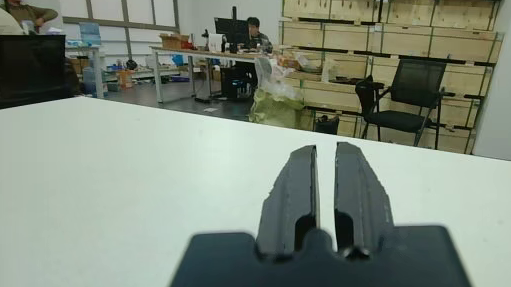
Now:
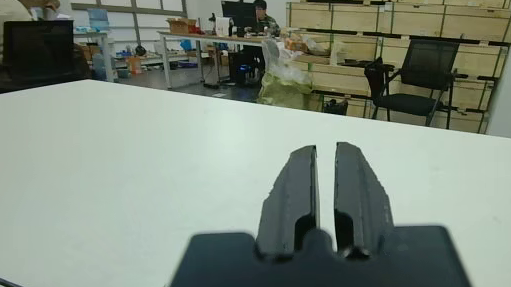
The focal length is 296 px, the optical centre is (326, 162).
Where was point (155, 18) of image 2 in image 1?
[147, 33]
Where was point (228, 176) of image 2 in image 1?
[220, 196]
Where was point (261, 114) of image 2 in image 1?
[253, 131]
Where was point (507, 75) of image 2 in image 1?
[492, 94]
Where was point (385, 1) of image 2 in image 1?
[375, 22]
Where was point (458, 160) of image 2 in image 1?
[447, 180]
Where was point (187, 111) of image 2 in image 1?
[179, 129]
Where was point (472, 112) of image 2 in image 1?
[459, 129]
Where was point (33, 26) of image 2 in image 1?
[24, 40]
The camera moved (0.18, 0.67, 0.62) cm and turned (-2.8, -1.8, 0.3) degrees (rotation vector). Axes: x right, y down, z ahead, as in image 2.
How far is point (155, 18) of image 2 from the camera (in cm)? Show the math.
Same point in image 1: (147, 33)
Lens distortion: small
Corrected for the turn = (147, 33) rotated by (2.8, 1.8, -0.3) degrees = (155, 19)
Disparity in y = 19 − 18 = 1 px, too small to triangulate
Depth ≈ 473.5 cm
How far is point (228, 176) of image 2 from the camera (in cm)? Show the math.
Same point in image 1: (220, 196)
Lens distortion: small
Corrected for the turn = (220, 196) rotated by (2.8, 1.8, -0.3) degrees = (231, 182)
Disparity in y = 182 − 176 = 6 px, too small to triangulate
Depth ≈ 34.9 cm
